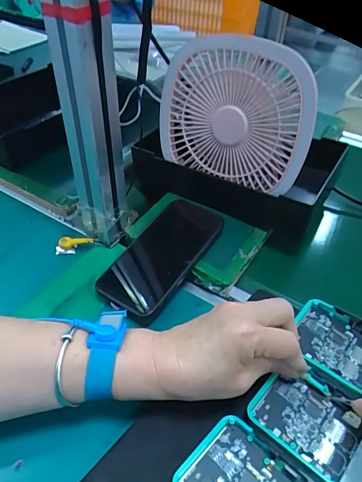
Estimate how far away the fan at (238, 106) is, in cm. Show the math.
Opposite edges: (246, 35), (246, 187)
Real size ≈ 18.2 cm
Size in pixels = 187 - 35 = 152 px
Focal length ≈ 380 px
Depth = focal length * real size / size in pixels = 380 * 18.2 / 152 = 45.5 cm
